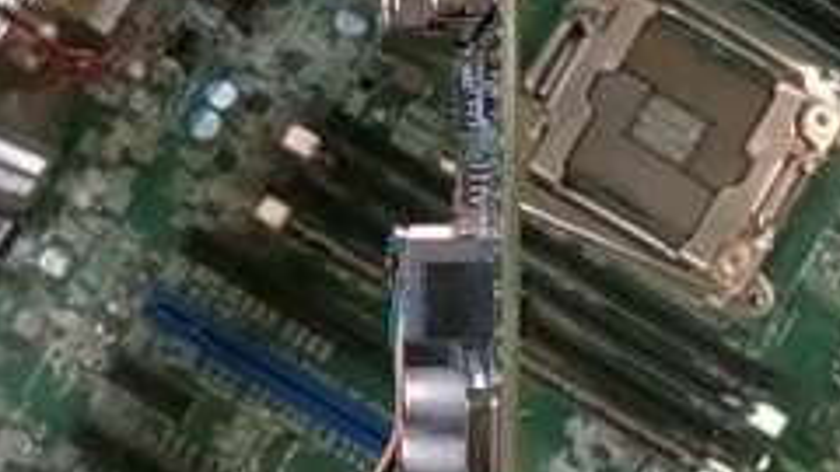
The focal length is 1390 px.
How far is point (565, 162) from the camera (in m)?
0.384
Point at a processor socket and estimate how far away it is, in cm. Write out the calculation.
Position in the image: (687, 131)
Endpoints: (542, 55), (796, 197)
Span in the image = √((796 − 542)² + (197 − 55)²) = 291 px
Physical span ≈ 8.1 cm
Distance = focal length × physical span ÷ span in the image = 1390 × 8.1 ÷ 291 = 38.7 cm
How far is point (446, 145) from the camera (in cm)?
38.8
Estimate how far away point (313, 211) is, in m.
0.383
